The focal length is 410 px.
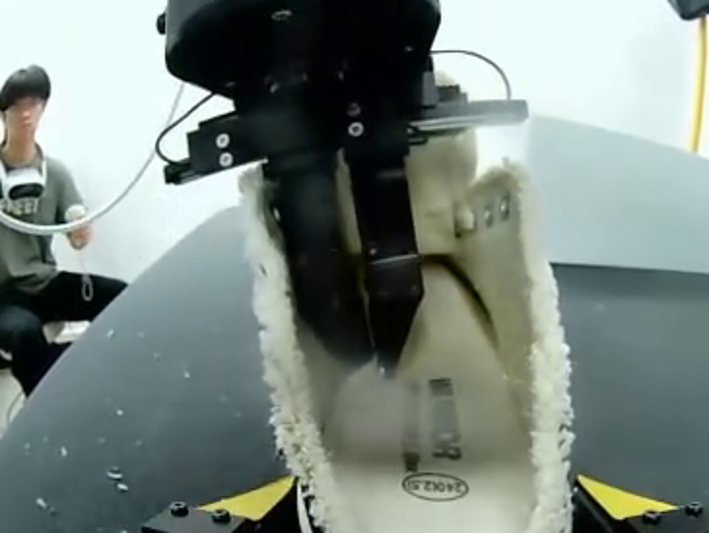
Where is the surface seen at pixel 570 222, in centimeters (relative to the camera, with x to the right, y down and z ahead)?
(20.0, -4.8, 35.1)

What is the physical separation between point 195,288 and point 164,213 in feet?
4.65

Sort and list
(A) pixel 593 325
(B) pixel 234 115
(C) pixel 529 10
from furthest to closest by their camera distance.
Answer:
1. (C) pixel 529 10
2. (A) pixel 593 325
3. (B) pixel 234 115

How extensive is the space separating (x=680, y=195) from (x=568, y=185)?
142 millimetres

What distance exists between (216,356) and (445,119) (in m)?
0.17

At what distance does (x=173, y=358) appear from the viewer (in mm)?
218

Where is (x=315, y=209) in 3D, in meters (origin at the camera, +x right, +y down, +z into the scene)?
(-0.013, -0.019, 0.138)

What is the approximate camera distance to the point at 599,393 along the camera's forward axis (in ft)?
0.55

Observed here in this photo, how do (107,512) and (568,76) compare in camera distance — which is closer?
(107,512)

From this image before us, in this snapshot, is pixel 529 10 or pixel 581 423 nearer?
pixel 581 423

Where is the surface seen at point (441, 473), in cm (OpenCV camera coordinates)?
(2.2, 5.5, 9.8)

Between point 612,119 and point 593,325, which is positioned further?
point 612,119

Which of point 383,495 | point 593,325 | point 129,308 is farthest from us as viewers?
point 129,308

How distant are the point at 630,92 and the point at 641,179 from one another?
1602mm

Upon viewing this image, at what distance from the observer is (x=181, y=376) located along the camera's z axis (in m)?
0.20

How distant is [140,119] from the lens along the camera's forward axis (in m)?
1.42

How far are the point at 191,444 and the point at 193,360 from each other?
72 mm

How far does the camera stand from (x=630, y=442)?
0.433ft

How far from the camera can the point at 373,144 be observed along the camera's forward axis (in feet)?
0.43

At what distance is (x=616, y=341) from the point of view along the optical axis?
0.22 m

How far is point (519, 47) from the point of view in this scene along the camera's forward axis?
4.677ft

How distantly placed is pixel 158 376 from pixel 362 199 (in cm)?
15.0

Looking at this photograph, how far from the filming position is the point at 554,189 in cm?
34.2
